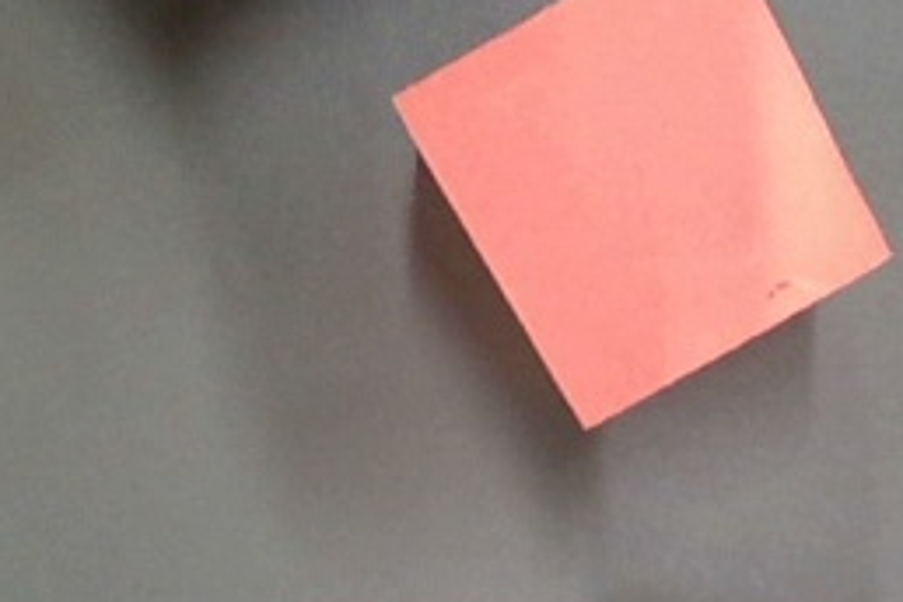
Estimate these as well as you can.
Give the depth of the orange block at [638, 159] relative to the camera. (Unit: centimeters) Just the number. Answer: 21.7
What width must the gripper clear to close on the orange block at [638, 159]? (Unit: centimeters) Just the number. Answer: 5.9
